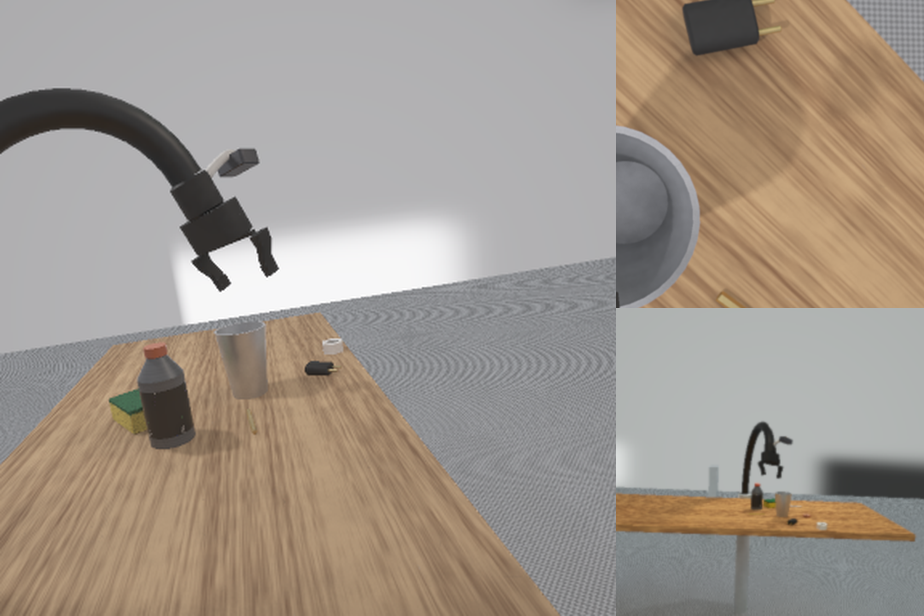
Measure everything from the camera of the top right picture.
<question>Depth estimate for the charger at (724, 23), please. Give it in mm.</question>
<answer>Approximately 334 mm.</answer>
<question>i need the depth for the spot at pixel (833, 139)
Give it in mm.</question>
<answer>365 mm.</answer>
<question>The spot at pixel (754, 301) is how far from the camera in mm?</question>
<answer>Approximately 354 mm.</answer>
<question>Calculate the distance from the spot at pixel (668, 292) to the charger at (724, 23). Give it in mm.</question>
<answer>I get 175 mm.</answer>
